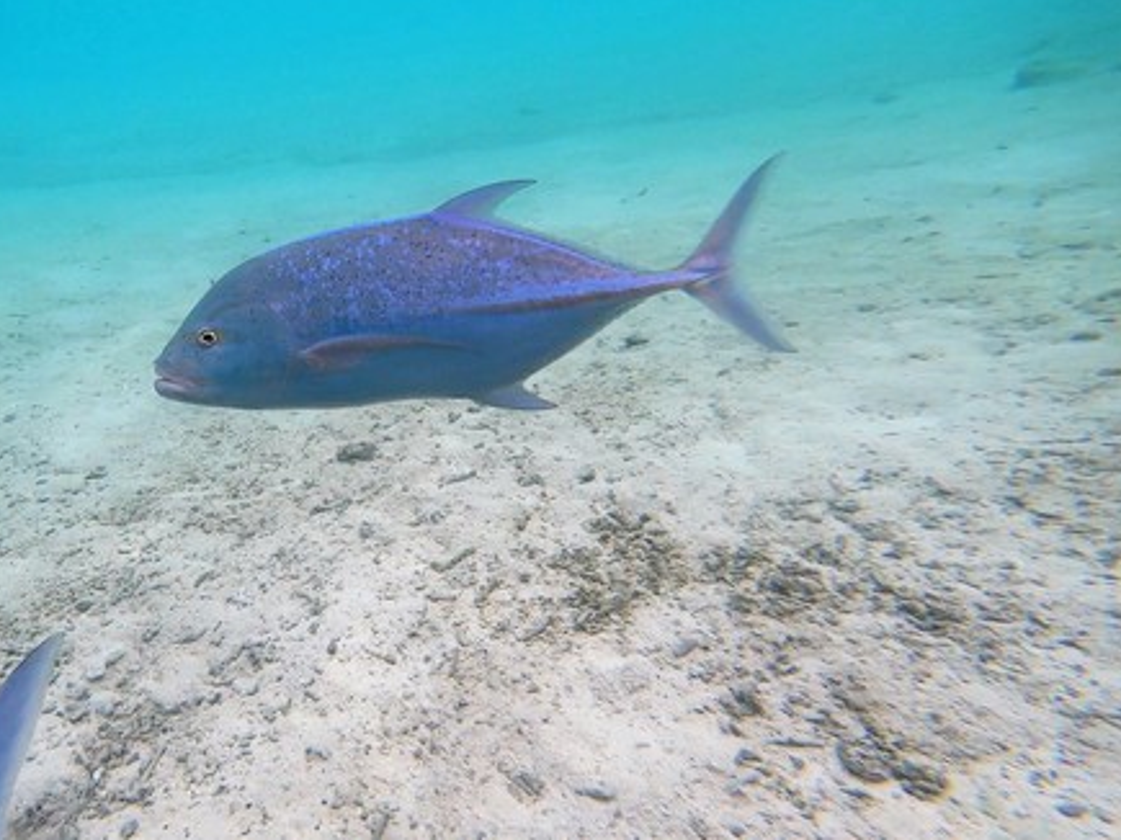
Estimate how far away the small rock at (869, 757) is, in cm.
69.3
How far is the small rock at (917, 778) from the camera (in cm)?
67.1
